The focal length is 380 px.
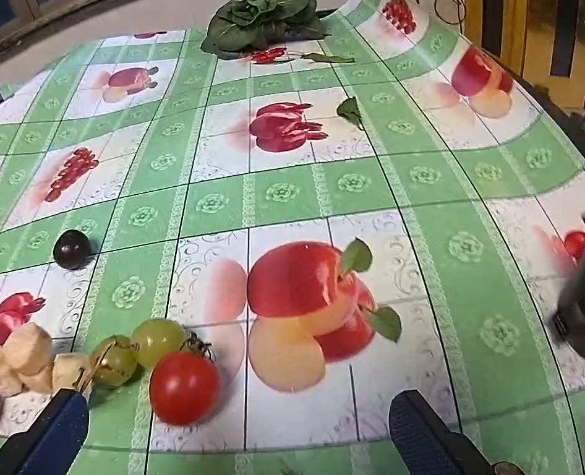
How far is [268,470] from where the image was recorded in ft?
0.45

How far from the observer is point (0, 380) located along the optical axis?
0.513ft

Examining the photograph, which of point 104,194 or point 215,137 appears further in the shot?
point 215,137

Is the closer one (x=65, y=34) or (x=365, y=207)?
(x=365, y=207)

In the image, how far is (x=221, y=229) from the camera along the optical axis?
0.24 meters

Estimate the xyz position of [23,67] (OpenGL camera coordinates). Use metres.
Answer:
(-0.947, 0.672, -1.044)

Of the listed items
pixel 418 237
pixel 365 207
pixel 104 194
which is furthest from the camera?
pixel 104 194

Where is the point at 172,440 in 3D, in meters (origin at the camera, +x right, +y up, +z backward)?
(-0.053, -0.092, -0.149)

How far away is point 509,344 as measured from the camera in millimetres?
163

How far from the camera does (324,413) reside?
0.505ft

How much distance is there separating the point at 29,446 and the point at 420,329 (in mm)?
169

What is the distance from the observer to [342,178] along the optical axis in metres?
0.26

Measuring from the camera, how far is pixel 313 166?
277 mm

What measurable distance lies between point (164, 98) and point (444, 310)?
0.39 metres

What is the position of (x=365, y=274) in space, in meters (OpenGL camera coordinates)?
(0.040, -0.019, -0.204)

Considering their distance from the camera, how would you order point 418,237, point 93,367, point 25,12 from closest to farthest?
point 93,367 < point 418,237 < point 25,12

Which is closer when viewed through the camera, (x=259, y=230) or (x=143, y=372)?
(x=143, y=372)

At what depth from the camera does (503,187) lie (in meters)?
0.24

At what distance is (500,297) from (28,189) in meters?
0.42

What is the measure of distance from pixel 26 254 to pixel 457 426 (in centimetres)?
31.9

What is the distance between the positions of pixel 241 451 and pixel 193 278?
0.346 ft

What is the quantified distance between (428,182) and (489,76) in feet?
0.49

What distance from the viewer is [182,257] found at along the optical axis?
0.23 m
